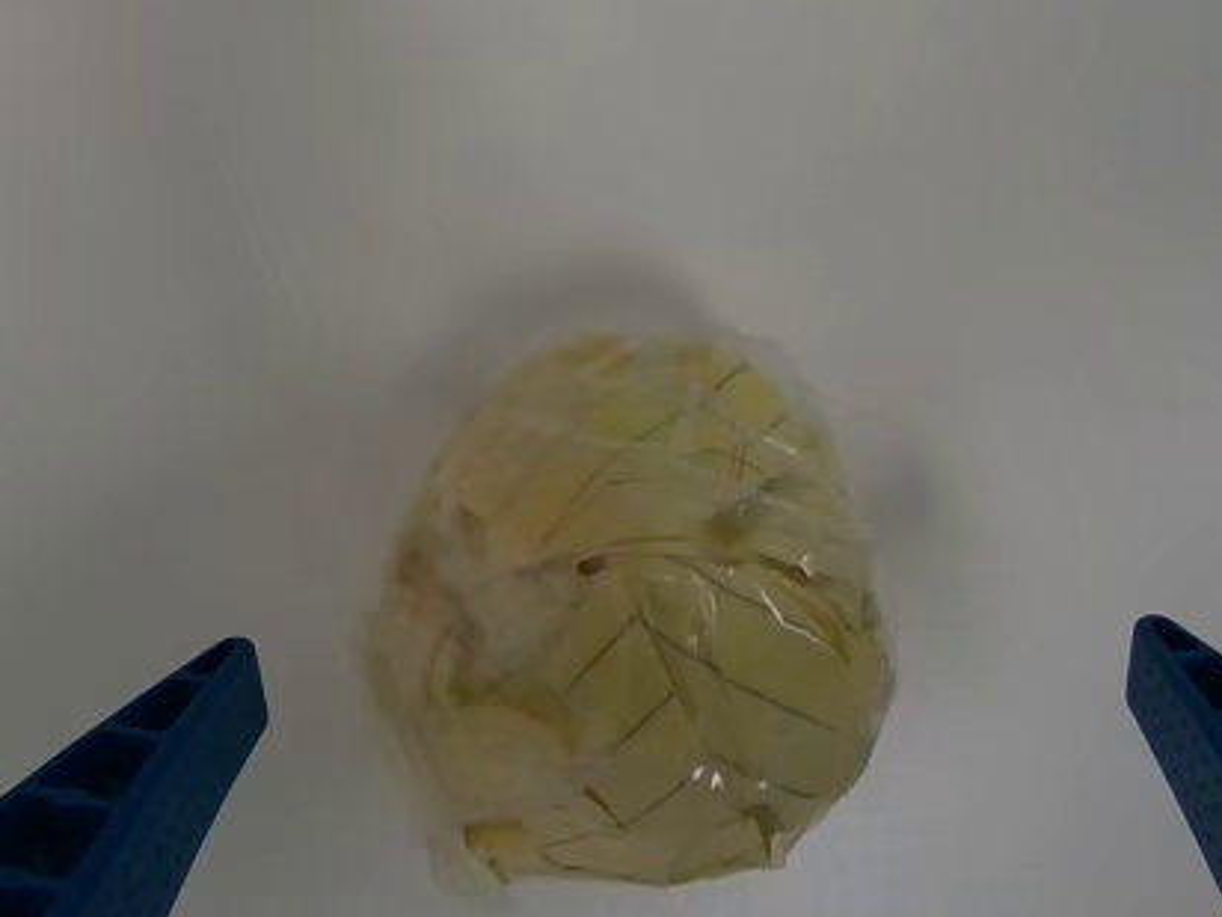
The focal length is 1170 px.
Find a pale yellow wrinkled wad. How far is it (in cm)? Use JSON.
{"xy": [633, 630], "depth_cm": 11.6}
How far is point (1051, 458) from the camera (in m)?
0.187
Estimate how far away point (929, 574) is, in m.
0.182
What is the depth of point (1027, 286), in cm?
18.9
